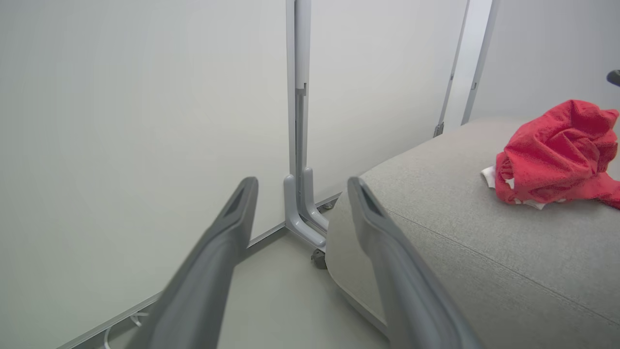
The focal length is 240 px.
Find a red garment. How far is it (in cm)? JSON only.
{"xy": [560, 150], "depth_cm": 32.1}
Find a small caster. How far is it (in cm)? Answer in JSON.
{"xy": [317, 258], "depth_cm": 69.5}
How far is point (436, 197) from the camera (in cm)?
40.3
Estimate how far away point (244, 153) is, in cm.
58.9
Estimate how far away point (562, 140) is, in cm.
31.7
